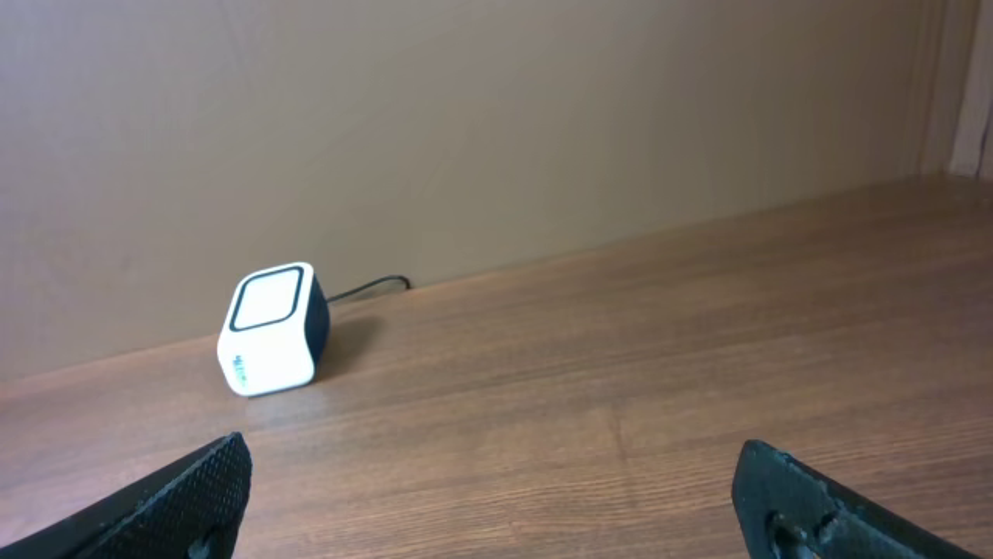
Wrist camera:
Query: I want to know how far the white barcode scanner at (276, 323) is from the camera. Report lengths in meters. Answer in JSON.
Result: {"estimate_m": 0.486}
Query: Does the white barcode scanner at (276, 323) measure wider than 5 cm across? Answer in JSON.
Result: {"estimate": true}
